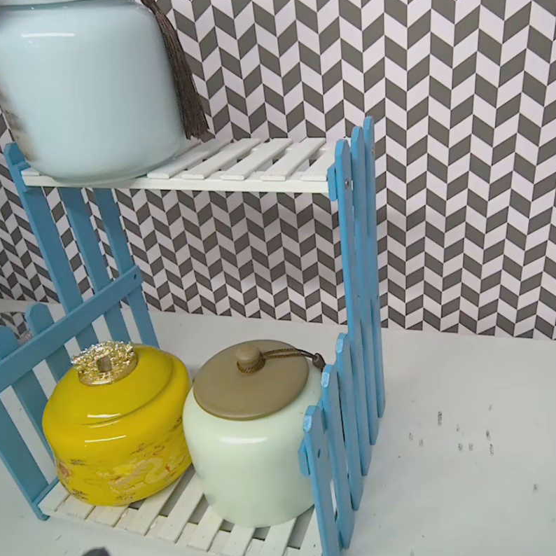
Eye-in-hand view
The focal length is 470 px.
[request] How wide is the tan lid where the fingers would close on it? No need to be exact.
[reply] I'd estimate 6 centimetres.
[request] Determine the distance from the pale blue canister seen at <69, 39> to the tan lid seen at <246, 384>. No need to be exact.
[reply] Somewhere around 26 centimetres.
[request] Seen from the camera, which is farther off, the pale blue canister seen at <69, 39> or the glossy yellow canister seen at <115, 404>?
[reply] The glossy yellow canister is deeper.
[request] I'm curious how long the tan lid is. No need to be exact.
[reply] I'd say 9 centimetres.
